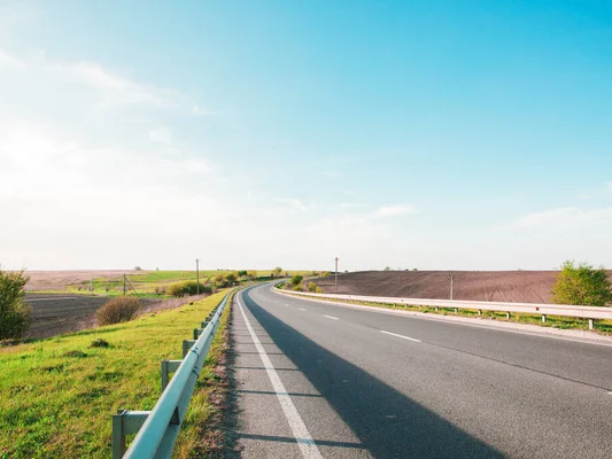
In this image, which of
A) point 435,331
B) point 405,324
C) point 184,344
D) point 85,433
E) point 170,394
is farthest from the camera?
point 405,324

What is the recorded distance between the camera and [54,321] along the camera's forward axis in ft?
109

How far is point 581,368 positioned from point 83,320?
1436 inches

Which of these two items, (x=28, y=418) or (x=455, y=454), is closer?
(x=455, y=454)

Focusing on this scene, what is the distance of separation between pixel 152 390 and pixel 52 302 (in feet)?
202

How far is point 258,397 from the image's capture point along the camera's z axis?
17.2 ft

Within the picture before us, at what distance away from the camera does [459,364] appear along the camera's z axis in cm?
695

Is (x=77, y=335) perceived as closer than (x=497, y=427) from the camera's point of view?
No

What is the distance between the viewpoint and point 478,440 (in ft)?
11.8

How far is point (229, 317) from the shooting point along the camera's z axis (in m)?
19.1

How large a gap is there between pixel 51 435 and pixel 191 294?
75.9m

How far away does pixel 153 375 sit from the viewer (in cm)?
630

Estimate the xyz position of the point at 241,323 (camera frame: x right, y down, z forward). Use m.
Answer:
(-2.85, 4.19, 16.18)

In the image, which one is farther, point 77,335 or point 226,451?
point 77,335

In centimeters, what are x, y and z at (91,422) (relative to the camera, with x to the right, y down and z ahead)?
(-246, 223, 418)

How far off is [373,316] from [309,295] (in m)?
26.2

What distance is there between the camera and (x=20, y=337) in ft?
60.7

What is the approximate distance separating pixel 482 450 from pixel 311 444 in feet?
5.23

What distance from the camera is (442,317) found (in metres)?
17.0

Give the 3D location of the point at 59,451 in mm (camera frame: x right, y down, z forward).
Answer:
(-2364, 2134, 3491)

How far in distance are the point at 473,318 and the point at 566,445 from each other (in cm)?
1285

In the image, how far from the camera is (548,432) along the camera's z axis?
3.75m

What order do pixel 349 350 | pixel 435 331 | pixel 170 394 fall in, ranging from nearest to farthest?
pixel 170 394
pixel 349 350
pixel 435 331
